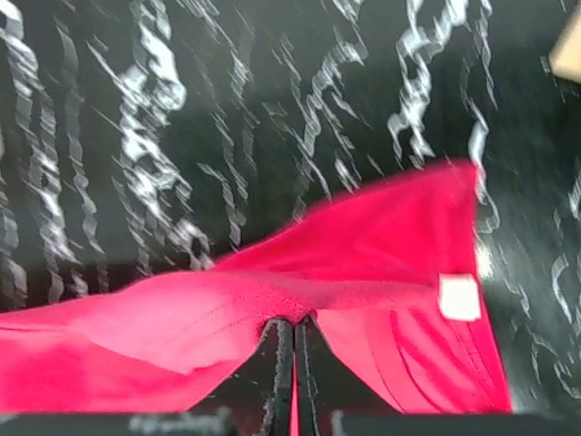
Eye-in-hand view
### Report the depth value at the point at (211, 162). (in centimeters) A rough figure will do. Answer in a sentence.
Relative to the camera, the point at (211, 162) sits at a depth of 40 centimeters.

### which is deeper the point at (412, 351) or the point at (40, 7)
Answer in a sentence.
Of the pair the point at (412, 351) and the point at (40, 7), the one farther out is the point at (40, 7).

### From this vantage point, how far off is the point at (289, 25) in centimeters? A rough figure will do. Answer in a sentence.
From the look of it, the point at (289, 25) is 38 centimeters from the camera.

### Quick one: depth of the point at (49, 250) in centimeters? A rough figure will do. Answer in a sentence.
The point at (49, 250) is at a depth of 46 centimeters.

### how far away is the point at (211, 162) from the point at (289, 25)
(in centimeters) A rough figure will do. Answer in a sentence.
The point at (289, 25) and the point at (211, 162) sit about 12 centimeters from each other.

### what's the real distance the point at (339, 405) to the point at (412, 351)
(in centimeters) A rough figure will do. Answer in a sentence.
The 3D distance between the point at (339, 405) and the point at (412, 351) comes to 28 centimeters.

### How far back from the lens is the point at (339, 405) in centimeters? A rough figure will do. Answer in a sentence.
The camera is separated from the point at (339, 405) by 8 centimeters.

